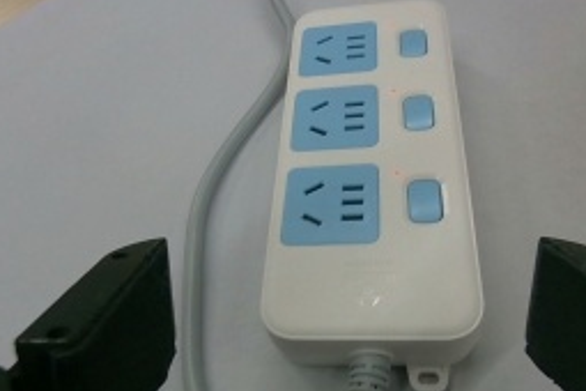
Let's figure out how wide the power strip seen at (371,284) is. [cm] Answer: approx. 7.1 cm
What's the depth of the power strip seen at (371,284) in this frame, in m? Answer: approx. 0.163 m
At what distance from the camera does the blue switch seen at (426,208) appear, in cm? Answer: approx. 17.4 cm
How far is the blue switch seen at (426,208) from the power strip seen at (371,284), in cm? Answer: approx. 3.4 cm
